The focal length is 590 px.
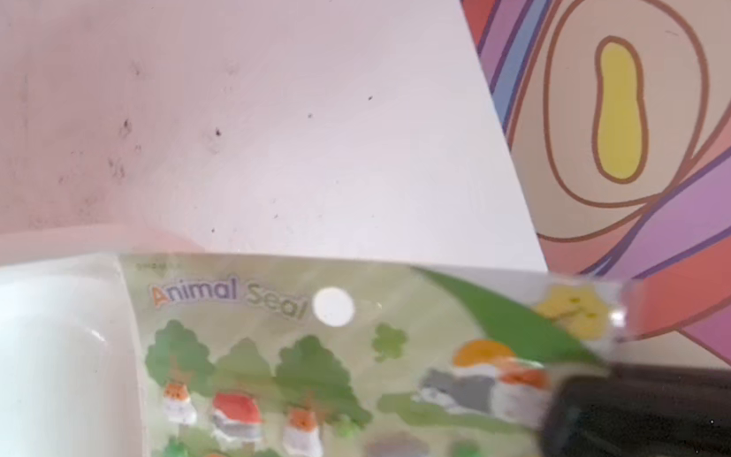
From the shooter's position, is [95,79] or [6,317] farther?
[95,79]

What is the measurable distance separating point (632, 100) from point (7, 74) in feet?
1.27

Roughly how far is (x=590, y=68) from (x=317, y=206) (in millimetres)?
251

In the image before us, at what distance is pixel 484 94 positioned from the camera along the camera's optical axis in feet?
1.29

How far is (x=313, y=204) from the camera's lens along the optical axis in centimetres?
26.5

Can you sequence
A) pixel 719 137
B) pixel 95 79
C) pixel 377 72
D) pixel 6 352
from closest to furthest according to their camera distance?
pixel 6 352 < pixel 95 79 < pixel 377 72 < pixel 719 137

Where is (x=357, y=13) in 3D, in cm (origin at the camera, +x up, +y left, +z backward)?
(10.0, 0.7, -30.3)

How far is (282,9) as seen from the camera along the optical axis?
0.853ft

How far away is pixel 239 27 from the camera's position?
0.783ft

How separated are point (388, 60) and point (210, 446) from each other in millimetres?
231

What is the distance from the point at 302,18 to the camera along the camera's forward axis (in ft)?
0.89

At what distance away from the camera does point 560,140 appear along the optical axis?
1.548 feet

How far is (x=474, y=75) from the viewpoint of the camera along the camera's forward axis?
1.268ft

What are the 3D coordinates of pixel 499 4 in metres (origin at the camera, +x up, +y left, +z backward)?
(0.144, -0.085, -0.445)

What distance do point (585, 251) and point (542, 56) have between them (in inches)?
5.65

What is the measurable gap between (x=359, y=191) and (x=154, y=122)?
11.6 centimetres

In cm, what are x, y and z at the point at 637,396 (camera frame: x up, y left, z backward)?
(-2.6, -4.3, -11.3)

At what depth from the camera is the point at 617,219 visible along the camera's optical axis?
1.573 ft

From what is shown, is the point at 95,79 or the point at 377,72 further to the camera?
the point at 377,72

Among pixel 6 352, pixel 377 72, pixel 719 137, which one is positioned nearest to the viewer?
pixel 6 352

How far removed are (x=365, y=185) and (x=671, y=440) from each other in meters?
0.20

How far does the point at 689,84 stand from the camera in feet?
1.36

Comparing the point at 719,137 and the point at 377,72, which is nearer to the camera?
the point at 377,72
